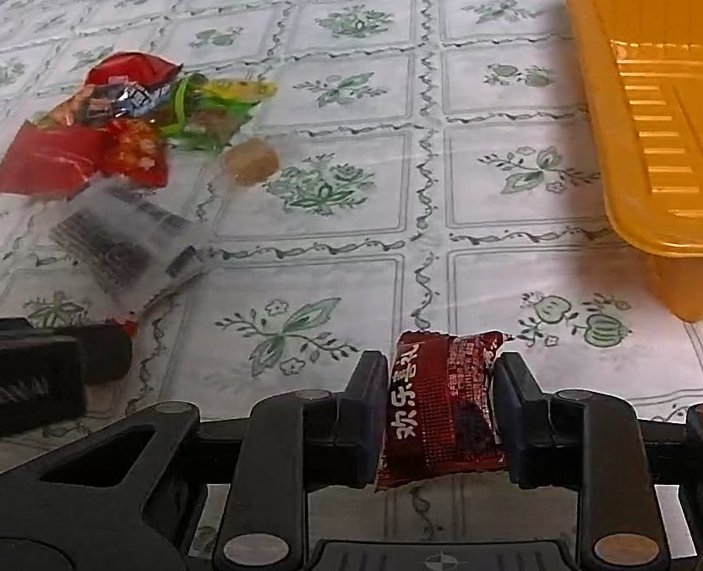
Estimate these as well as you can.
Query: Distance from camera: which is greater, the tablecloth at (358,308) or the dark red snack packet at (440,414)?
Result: the tablecloth
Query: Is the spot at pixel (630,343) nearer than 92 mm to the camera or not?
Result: no
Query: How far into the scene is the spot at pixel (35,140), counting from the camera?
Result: 297 mm
